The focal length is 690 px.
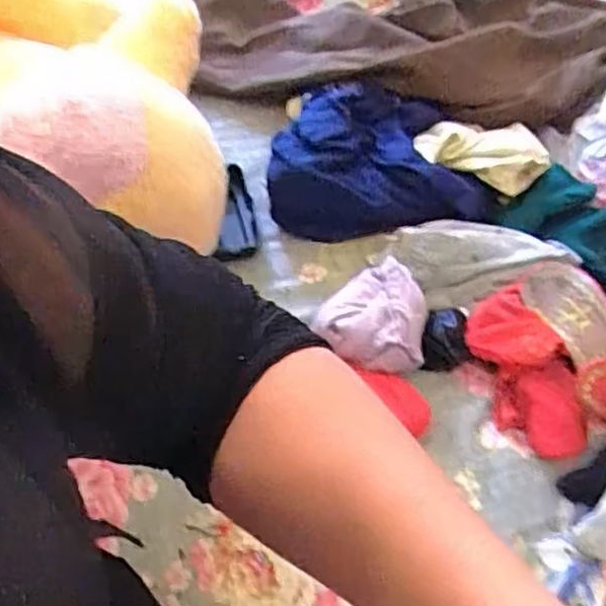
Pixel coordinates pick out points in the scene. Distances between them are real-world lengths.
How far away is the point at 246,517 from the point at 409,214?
0.39 m

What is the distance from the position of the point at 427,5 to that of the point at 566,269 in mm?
319

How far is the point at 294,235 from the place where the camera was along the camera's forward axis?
2.144 ft

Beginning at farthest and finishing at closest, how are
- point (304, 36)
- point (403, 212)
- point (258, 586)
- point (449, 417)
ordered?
point (304, 36), point (403, 212), point (449, 417), point (258, 586)

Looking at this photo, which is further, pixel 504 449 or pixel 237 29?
pixel 237 29

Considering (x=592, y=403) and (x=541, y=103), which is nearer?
(x=592, y=403)

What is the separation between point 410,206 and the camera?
0.62 meters

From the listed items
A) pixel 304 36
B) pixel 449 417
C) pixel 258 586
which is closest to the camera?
pixel 258 586

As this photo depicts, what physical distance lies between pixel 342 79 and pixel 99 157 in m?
0.33

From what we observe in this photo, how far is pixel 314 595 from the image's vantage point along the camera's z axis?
475 mm

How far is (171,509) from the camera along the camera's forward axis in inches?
20.52

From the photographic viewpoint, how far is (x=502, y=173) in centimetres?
60.0

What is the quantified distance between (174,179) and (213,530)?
0.26 metres

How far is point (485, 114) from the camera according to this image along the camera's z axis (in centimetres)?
65.6

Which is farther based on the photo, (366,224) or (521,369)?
(366,224)

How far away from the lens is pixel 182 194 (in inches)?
18.06

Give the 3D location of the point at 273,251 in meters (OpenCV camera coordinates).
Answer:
(-0.027, -0.047, 0.652)

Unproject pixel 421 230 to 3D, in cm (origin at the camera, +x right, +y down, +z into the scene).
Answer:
(10.1, -6.1, 58.9)

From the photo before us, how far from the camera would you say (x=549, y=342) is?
51.1 centimetres

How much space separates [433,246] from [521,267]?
0.07m

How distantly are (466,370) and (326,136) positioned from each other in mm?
242

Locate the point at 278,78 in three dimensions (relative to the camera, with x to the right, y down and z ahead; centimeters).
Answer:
(-2.4, -23.0, 73.6)

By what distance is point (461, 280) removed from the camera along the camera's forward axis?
58.3 cm
